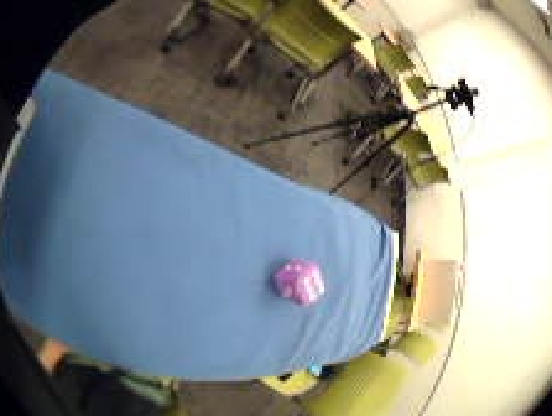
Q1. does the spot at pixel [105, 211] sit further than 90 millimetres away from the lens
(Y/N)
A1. Y.

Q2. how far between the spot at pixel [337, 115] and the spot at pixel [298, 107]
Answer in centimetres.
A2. 63.8 centimetres.

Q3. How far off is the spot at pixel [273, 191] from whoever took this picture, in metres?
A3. 0.413 metres.

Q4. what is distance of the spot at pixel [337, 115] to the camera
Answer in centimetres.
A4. 196.3 centimetres.

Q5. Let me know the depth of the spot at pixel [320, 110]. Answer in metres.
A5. 1.797 metres.

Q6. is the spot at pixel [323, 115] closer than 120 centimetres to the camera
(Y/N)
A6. N.

